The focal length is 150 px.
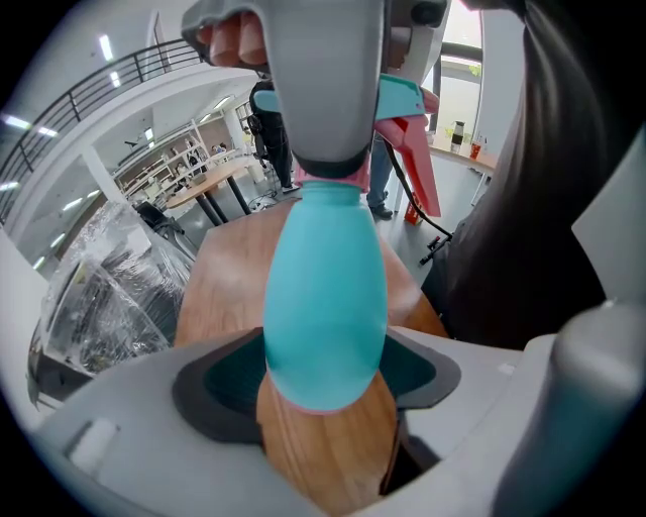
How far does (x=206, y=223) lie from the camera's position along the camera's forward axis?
7.163 feet

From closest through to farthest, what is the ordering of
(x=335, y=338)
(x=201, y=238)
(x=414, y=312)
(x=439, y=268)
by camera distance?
(x=335, y=338) → (x=414, y=312) → (x=439, y=268) → (x=201, y=238)

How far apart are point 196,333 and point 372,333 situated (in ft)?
1.341

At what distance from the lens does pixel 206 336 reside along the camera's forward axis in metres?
0.267

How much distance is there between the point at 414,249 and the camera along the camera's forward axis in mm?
1252

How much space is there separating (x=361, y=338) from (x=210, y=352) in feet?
0.204

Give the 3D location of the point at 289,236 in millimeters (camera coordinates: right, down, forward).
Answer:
(-15, -8, 65)

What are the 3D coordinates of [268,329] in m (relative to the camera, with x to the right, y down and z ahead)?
(-0.027, 0.037, 0.069)

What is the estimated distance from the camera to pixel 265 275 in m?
0.362

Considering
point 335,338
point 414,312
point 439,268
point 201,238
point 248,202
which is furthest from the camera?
point 248,202

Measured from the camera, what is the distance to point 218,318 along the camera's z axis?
295mm

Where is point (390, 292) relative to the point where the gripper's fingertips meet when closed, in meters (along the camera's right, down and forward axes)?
(0.130, 0.025, 0.182)

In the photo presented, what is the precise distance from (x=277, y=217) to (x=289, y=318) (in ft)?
1.653

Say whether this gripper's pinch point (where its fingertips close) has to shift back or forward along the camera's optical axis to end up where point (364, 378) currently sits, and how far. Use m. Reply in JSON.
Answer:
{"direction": "back", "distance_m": 0.045}

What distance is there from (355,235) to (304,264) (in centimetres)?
2.4

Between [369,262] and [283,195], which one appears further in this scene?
[283,195]

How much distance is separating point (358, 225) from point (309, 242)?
0.85 inches

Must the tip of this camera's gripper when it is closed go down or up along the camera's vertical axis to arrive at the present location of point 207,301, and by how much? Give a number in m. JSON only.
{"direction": "down", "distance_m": 0.068}

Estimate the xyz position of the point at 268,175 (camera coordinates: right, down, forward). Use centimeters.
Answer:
(-113.7, -167.7, 292.4)

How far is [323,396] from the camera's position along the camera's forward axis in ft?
0.200

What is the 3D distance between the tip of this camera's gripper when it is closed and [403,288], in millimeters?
242

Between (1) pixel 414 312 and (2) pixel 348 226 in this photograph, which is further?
(1) pixel 414 312

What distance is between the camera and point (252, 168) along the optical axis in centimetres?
260.2

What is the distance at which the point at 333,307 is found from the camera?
0.192 feet

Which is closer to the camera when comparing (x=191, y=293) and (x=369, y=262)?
(x=369, y=262)

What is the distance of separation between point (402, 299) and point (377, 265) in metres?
0.266

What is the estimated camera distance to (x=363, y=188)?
62 millimetres
